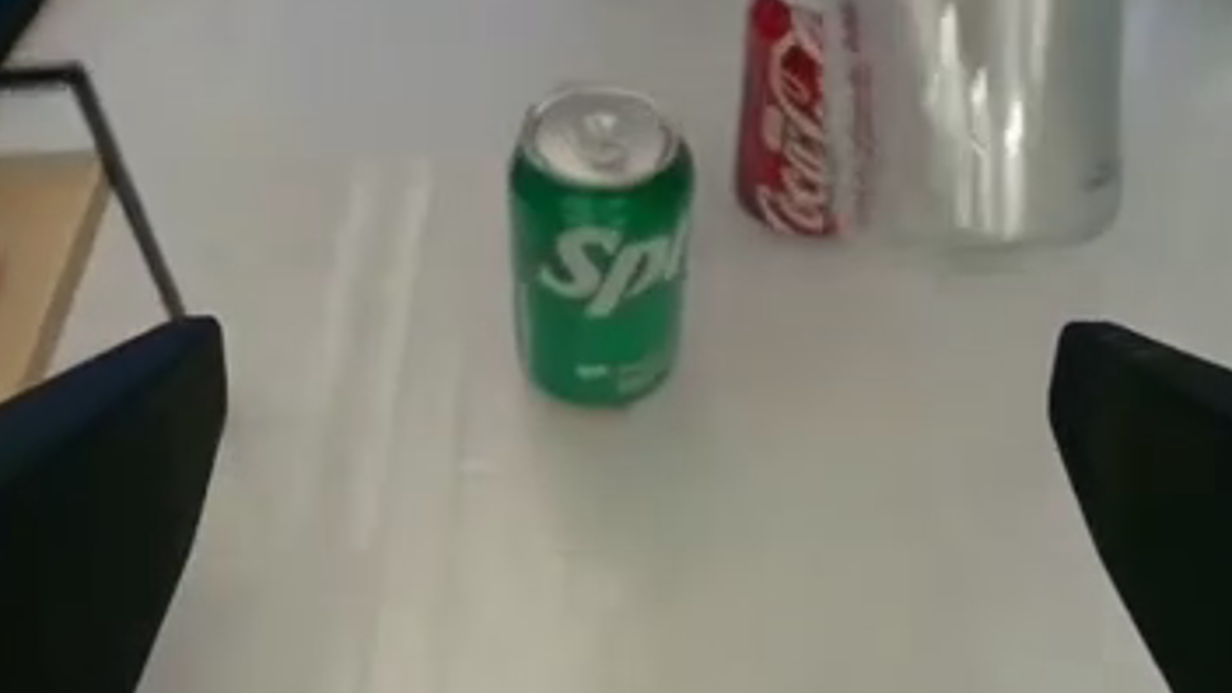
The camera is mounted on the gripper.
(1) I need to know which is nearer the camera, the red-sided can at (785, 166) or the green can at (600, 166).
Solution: the green can
